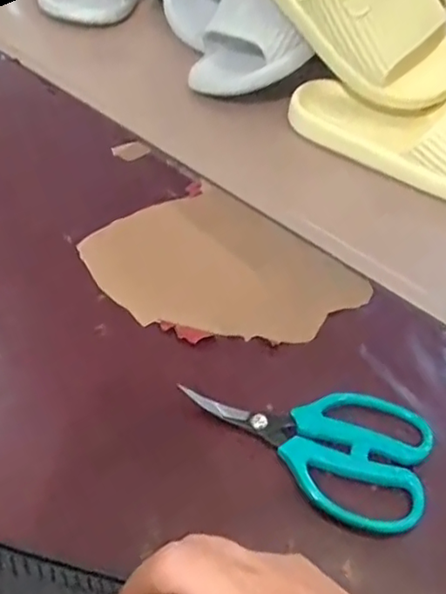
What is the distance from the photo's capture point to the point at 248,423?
0.371 m

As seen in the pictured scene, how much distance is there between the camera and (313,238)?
487mm

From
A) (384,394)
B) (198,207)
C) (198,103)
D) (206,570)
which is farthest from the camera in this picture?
(198,103)

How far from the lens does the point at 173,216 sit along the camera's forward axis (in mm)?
501

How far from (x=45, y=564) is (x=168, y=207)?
309mm

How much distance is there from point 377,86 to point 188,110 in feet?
0.644

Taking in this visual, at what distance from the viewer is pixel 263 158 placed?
0.618 metres

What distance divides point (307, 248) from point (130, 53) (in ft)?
1.087

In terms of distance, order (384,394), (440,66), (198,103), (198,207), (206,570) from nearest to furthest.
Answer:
(206,570), (384,394), (198,207), (440,66), (198,103)

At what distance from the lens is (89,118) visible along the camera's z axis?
608 millimetres

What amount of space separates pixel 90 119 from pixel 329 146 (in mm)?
233

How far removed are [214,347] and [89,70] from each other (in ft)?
1.287

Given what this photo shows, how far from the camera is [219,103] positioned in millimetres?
619

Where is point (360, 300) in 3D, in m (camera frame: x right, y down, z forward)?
(0.100, 0.003, 0.439)

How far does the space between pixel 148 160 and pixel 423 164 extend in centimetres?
24.5

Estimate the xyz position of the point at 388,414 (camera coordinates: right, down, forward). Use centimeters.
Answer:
(10.3, 7.3, 37.4)

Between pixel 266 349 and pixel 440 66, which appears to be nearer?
pixel 266 349

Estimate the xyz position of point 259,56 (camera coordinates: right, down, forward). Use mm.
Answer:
(34, -225, 573)

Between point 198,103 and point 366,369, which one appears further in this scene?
point 198,103

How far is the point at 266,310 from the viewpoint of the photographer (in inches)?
17.55

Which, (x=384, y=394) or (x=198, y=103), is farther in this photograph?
(x=198, y=103)

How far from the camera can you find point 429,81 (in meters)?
0.571

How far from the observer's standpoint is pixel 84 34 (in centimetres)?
68.4
